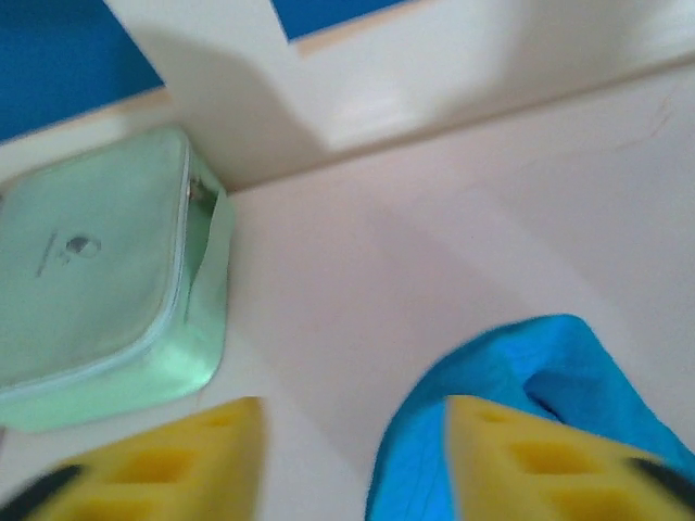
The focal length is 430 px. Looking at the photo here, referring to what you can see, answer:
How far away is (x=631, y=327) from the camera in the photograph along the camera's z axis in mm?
294

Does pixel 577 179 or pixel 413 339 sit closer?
pixel 413 339

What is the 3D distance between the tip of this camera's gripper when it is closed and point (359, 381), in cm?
24.3

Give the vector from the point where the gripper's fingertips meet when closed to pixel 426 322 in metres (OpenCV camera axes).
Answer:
(0.060, 0.015, 0.245)

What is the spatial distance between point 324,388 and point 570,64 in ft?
1.248

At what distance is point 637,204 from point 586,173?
4.9cm

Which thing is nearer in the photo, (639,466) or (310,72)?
(639,466)

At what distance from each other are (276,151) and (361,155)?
9.3 cm

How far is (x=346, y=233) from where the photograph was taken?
16.05 inches

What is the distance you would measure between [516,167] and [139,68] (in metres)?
0.354

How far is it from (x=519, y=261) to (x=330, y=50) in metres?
0.247

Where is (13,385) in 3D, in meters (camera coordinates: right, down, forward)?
(-0.243, 0.092, 0.307)

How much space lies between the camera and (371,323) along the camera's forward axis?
1.154 ft

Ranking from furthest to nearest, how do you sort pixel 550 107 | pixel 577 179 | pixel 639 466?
pixel 550 107
pixel 577 179
pixel 639 466

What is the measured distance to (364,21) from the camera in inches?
14.28

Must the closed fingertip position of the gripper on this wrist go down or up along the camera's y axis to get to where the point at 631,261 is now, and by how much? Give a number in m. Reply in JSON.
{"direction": "up", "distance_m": 0.034}

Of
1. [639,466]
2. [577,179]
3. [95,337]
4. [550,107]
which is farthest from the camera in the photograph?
[550,107]

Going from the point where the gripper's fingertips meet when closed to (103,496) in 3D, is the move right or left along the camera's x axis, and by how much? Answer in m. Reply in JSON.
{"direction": "left", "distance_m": 0.035}

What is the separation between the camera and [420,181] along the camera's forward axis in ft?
1.367

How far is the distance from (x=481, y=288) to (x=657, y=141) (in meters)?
0.206

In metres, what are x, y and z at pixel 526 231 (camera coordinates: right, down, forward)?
(0.149, -0.024, 0.356)

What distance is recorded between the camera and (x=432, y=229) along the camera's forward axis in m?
0.383

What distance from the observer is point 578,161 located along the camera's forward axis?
1.241 ft

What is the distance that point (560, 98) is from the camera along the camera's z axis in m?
0.435

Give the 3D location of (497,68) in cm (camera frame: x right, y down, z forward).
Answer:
(14.4, -18.4, 40.8)

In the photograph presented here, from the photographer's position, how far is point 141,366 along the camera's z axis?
0.309 m

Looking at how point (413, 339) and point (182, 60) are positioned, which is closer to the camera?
point (413, 339)
